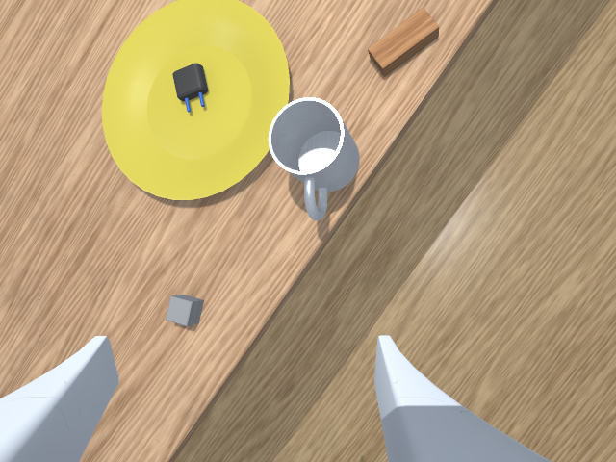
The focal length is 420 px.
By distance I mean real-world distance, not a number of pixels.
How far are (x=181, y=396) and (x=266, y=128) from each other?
0.322m

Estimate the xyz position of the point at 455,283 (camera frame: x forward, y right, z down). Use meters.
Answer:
(1.128, 0.397, 0.141)

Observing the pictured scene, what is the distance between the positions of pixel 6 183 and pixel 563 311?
119.3 cm

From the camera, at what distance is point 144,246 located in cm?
51.5

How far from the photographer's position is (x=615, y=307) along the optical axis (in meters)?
1.026

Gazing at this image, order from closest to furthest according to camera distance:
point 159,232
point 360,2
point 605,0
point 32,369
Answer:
point 360,2 < point 159,232 < point 32,369 < point 605,0

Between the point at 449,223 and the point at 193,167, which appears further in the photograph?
the point at 449,223

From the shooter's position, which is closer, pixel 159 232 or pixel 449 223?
pixel 159 232

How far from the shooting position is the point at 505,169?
1.118 metres

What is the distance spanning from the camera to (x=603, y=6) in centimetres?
108.7

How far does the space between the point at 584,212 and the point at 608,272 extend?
159mm

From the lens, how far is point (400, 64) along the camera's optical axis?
0.445m

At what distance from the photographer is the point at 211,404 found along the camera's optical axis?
1.609 ft

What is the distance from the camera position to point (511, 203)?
110.8 cm

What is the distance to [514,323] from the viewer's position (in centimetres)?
108.2

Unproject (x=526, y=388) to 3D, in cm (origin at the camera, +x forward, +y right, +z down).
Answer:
(106.3, 55.5, 39.9)

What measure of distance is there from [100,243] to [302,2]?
383 millimetres
